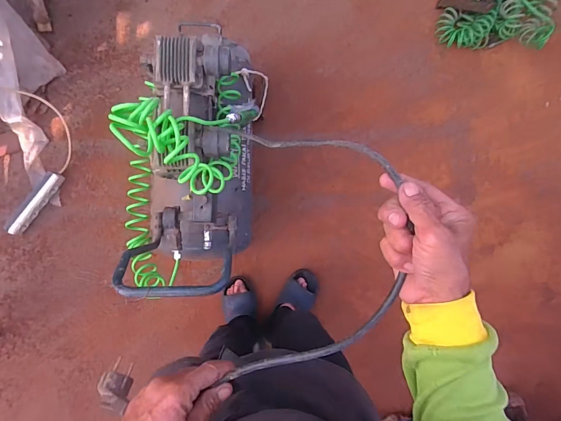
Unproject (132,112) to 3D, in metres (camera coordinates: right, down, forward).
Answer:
(-0.266, -0.175, 0.613)

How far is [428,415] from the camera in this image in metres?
0.309

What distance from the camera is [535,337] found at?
1330 millimetres

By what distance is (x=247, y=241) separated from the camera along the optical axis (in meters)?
1.012

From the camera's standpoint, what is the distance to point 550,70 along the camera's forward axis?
4.104ft

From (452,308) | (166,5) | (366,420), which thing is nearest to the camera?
(452,308)

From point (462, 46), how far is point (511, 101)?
0.276 m

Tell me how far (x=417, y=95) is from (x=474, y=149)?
0.290m

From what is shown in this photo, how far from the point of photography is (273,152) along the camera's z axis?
1.210 m

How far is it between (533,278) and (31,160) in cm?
183.4

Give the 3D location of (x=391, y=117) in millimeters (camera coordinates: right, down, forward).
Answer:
(412, -349, 1307)

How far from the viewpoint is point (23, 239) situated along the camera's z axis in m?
1.170

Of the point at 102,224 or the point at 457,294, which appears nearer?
the point at 457,294

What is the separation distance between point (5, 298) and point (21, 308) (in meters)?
0.063

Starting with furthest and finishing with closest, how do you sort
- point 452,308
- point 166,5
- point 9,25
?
point 166,5
point 9,25
point 452,308

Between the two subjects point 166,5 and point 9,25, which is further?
point 166,5

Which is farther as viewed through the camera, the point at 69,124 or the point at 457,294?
the point at 69,124

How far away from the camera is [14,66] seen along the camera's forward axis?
1.073 metres

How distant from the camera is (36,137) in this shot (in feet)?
3.890

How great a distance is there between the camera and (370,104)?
1.302 metres

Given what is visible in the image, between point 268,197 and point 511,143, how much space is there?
909 mm

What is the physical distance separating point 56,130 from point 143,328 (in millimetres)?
750

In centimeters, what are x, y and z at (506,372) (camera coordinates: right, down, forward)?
(90.9, 64.8, 147.6)
